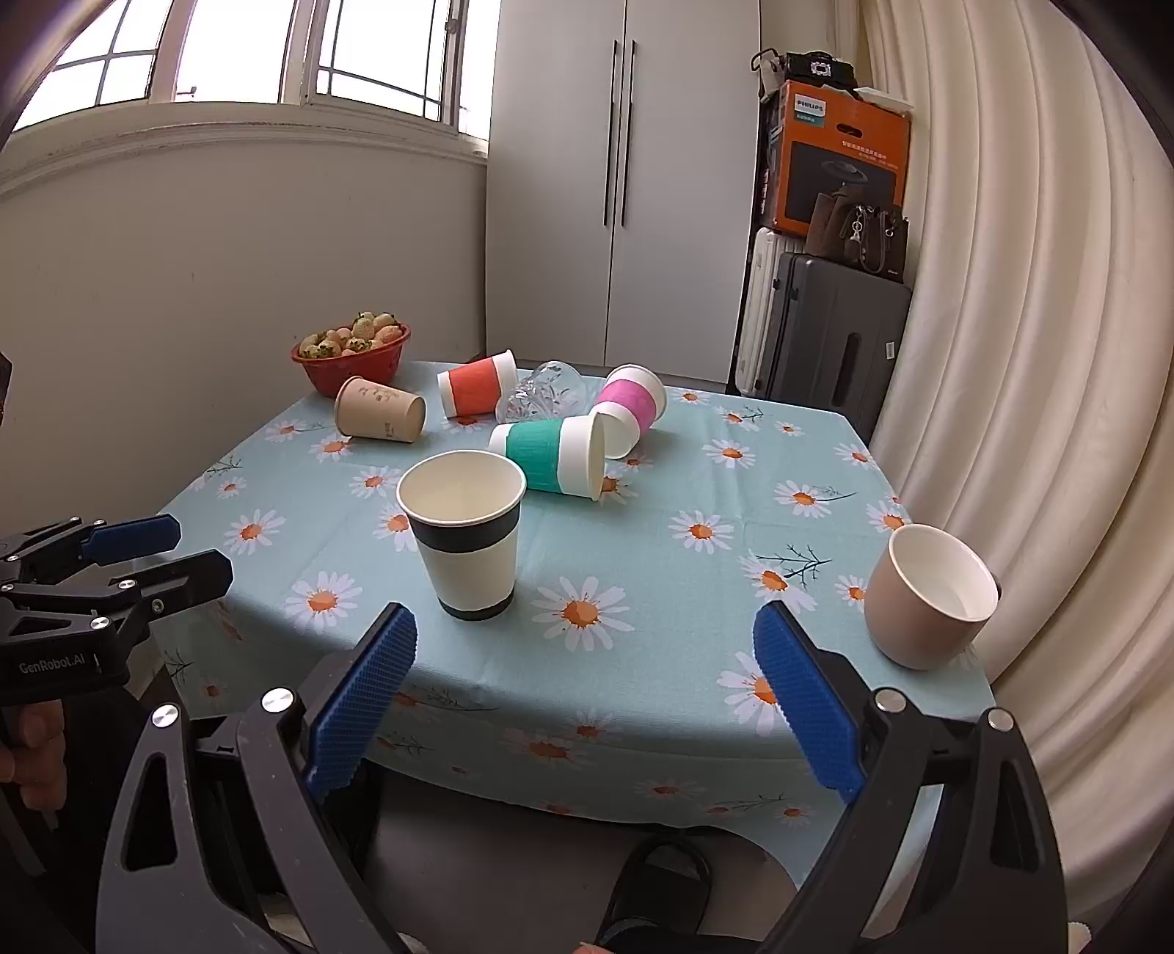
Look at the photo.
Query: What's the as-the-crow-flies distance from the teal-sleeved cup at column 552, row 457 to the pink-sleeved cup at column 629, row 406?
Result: Somewhere around 118 mm.
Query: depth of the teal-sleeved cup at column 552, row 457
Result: About 365 mm.
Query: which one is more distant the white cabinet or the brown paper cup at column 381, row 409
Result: The farther one is the white cabinet.
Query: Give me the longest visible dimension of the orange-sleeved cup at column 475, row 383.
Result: About 91 mm.
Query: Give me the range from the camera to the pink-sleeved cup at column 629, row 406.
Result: Its depth is about 442 mm.
